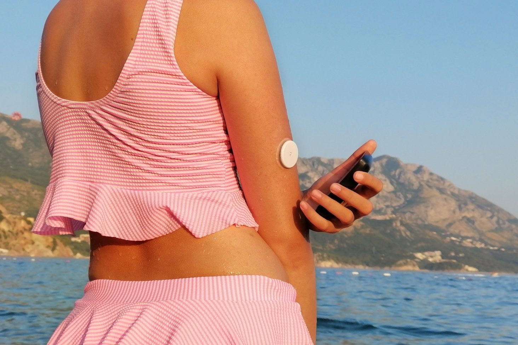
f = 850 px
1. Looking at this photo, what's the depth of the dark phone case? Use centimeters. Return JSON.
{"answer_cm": 122.0}
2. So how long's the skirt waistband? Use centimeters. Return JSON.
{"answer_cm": 25.9}
